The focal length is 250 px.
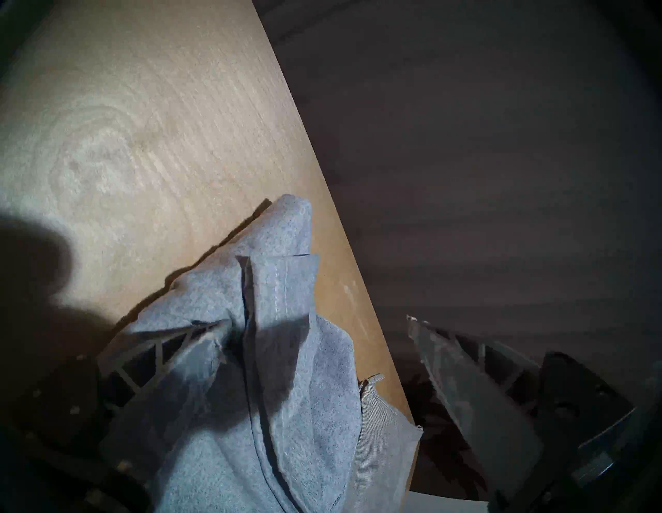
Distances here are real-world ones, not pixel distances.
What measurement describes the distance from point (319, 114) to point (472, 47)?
0.440 m

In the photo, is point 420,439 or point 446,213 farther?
point 420,439

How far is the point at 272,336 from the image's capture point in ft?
0.398

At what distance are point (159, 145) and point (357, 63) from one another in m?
0.683

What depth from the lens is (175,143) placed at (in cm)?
12.3

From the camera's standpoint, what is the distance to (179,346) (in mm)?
82

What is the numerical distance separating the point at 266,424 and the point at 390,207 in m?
0.795

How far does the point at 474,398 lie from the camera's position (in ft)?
0.215

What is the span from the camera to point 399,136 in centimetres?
69.0

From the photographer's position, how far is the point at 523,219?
684mm

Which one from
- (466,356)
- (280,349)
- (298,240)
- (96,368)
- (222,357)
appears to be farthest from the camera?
(298,240)

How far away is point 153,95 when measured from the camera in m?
0.109

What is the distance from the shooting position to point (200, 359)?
3.25 inches

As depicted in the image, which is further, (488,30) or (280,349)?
(488,30)

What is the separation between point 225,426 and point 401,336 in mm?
1215

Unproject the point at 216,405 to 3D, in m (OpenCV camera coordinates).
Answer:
(-0.051, 0.070, 0.108)

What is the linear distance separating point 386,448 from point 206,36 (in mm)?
538

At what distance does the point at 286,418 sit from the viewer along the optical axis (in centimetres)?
12.5

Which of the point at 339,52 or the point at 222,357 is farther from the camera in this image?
the point at 339,52

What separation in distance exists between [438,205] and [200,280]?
79.5 centimetres

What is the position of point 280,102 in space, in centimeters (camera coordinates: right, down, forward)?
(-4.0, -13.3, 20.9)

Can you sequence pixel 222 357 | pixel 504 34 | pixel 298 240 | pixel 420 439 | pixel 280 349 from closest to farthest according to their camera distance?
pixel 222 357, pixel 280 349, pixel 298 240, pixel 504 34, pixel 420 439

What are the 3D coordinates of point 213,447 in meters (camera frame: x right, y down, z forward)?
(-0.055, 0.095, 0.108)
